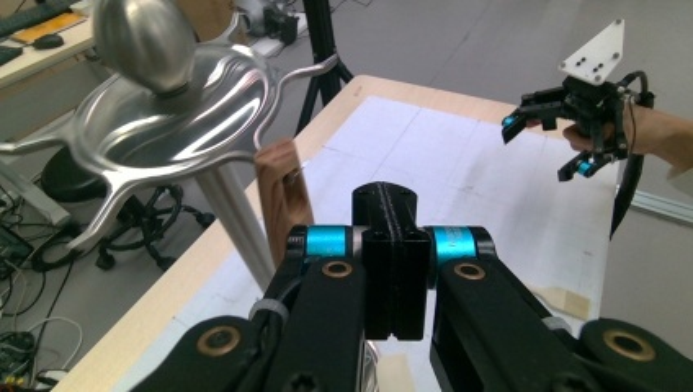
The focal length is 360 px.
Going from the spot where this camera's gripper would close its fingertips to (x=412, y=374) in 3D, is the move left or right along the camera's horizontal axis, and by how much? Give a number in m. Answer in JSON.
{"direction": "right", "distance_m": 0.069}

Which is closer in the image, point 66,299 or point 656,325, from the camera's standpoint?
point 656,325

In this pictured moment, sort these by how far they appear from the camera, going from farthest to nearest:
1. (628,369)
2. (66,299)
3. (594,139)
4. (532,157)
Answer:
(66,299), (532,157), (594,139), (628,369)

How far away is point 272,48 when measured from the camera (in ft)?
7.58

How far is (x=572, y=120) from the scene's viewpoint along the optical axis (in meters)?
0.46

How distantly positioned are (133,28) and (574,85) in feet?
1.55

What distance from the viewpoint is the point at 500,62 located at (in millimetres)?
1951

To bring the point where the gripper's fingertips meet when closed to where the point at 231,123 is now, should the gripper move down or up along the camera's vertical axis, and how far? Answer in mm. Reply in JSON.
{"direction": "up", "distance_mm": 34}

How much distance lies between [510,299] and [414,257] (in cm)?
2.5

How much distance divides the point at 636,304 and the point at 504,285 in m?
1.34

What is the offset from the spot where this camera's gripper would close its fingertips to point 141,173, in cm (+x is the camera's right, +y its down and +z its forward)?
(-7.9, -1.5, 0.7)

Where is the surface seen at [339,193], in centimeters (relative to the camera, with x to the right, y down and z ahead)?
(-1.4, -0.4, 62.6)

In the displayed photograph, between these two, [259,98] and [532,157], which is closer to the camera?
[259,98]

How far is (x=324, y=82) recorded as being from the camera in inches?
64.44

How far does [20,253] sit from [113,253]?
0.35m

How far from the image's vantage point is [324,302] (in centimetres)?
6.2

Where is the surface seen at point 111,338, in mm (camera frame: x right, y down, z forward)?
(-339, 207, 507)

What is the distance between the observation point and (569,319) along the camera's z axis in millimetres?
442

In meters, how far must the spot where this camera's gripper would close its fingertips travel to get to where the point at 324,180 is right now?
0.54

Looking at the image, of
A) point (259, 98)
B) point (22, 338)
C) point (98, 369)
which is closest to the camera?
point (259, 98)

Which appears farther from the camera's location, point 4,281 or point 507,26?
point 507,26

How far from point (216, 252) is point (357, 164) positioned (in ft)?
0.96

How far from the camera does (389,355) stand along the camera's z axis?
44.0cm

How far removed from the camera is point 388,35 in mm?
2301

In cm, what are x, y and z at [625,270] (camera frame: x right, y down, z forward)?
(89.5, 24.1, 113.4)

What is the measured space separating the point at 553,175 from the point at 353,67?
1.68m

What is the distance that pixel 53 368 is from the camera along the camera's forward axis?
44.03 inches
